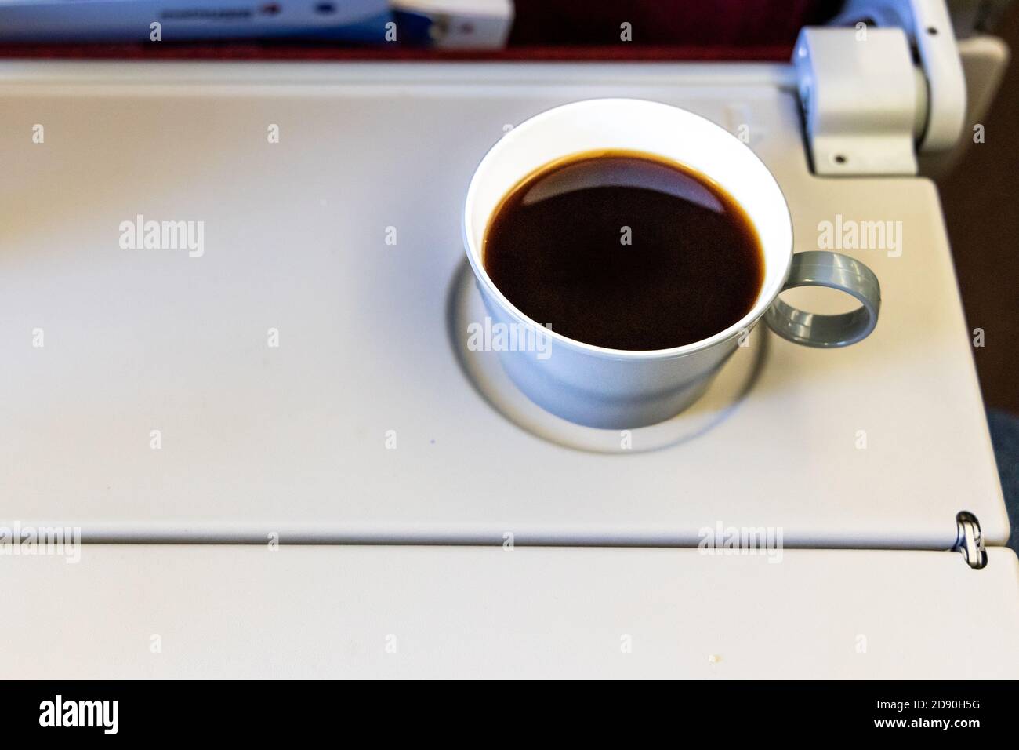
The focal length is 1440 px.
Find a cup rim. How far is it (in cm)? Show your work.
Pixel: (595, 348)
Endpoints: (467, 192), (778, 290)
Size in pixels = sqrt((778 - 467)^2 + (290 - 192)^2) = 326 px
Actual size ≈ 7.8 cm
Depth = focal length * actual size / size in pixels = 1440 * 7.8 / 326 = 34.5 cm
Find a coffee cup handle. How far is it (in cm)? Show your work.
Pixel: (831, 278)
Endpoints: (771, 329), (876, 277)
Size in pixels = sqrt((876 - 771)^2 + (329 - 277)^2) = 117 px
Actual size ≈ 3.0 cm
Depth = focal length * actual size / size in pixels = 1440 * 3.0 / 117 = 36.9 cm
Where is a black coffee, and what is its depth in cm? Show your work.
Pixel: (624, 251)
Endpoints: (487, 233), (763, 271)
Size in pixels = sqrt((763 - 487)^2 + (271 - 233)^2) = 279 px
Actual size ≈ 7.3 cm
Depth = focal length * actual size / size in pixels = 1440 * 7.3 / 279 = 37.7 cm
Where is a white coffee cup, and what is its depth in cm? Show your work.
Pixel: (683, 365)
Endpoints: (467, 203), (867, 332)
Size in pixels = sqrt((867 - 467)^2 + (332 - 203)^2) = 420 px
Actual size ≈ 10.9 cm
Depth = focal length * actual size / size in pixels = 1440 * 10.9 / 420 = 37.4 cm
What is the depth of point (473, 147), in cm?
42.2
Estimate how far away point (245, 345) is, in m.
0.387
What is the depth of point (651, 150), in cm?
39.0
